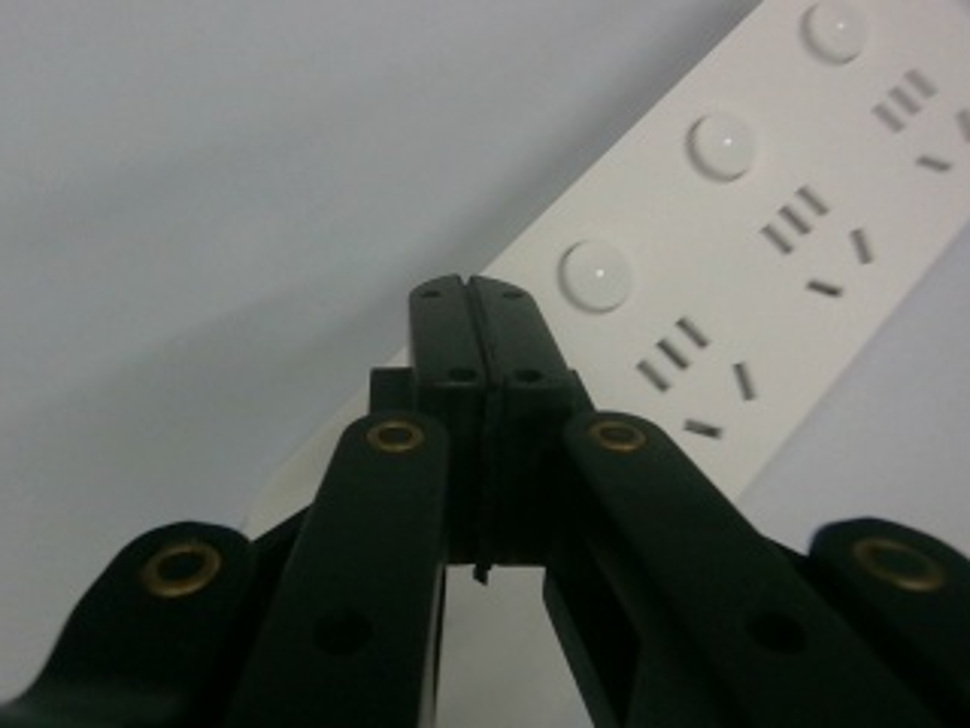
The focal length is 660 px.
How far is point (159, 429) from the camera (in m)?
0.149
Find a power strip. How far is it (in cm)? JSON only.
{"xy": [747, 274], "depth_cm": 13.9}
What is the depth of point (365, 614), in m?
0.053
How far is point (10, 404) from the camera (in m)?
0.146
